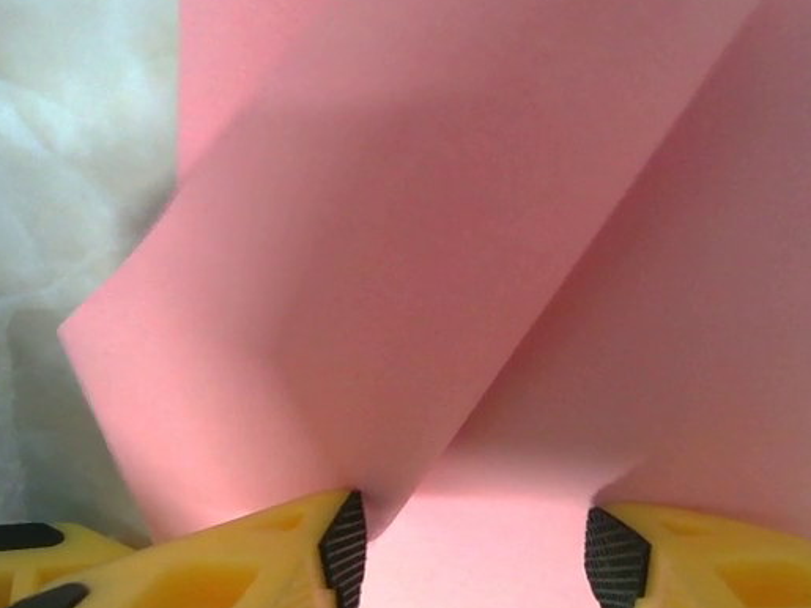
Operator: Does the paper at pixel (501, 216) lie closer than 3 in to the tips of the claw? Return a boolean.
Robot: True
